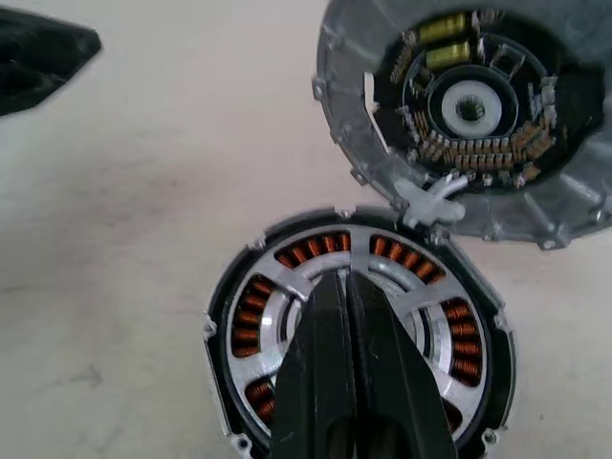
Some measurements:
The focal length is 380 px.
In terms of distance to the camera, between the rotor at 360,251 and the lid at 535,191 the larger belongs to the rotor.
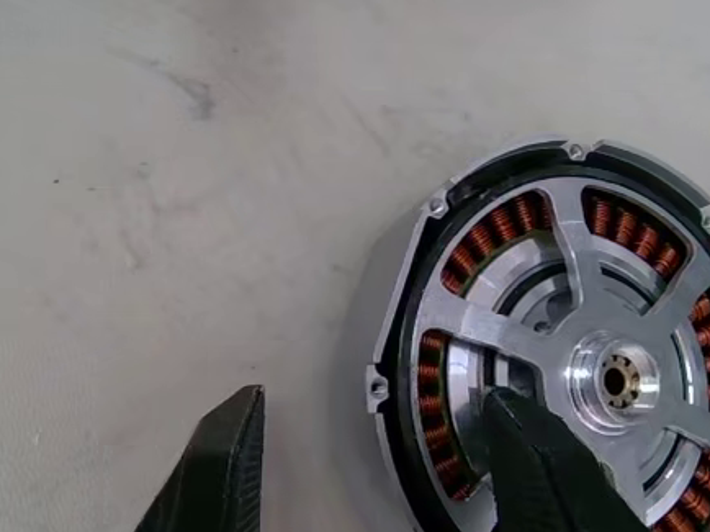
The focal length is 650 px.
In terms of distance to the camera, between the surface at 632,527 and the spoked rotor at 602,372 the larger belongs to the spoked rotor at 602,372.
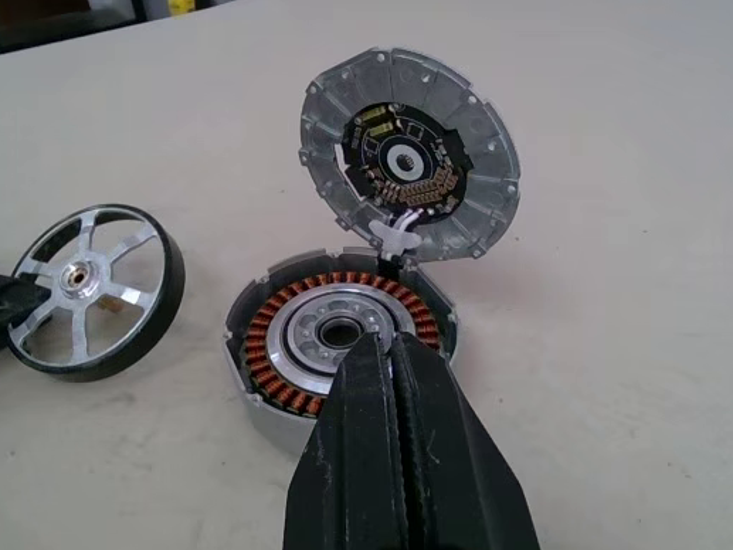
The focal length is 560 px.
In terms of distance to the camera, between the surface at 97,502 and the surface at 165,360 the larger belongs to the surface at 165,360.
